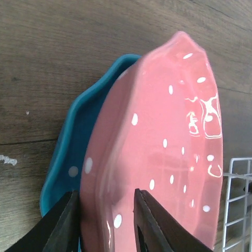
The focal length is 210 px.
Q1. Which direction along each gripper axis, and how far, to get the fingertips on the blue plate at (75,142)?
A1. To get to the blue plate at (75,142): 0.9 inches left, 0.1 inches up and 2.1 inches forward.

